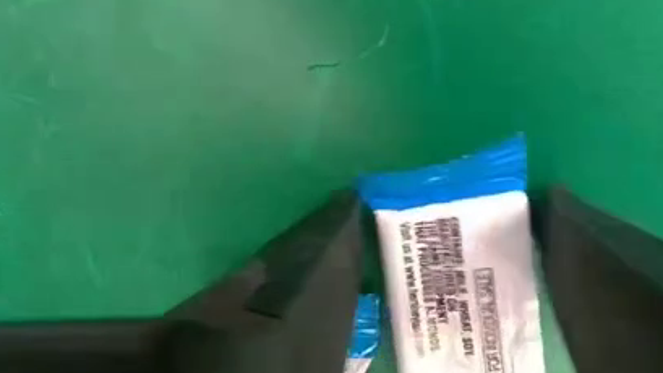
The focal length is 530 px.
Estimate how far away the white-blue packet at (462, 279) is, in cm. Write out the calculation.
Physical size ≈ 3.0 cm
Edges: (384, 287), (534, 273)
Apparent size = sqrt((534 - 384)^2 + (287 - 273)^2) = 151 px
Depth = focal length * physical size / apparent size = 530 * 3.0 / 151 = 10.5 cm
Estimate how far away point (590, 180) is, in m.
0.109
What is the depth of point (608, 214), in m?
0.087
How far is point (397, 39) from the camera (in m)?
0.108
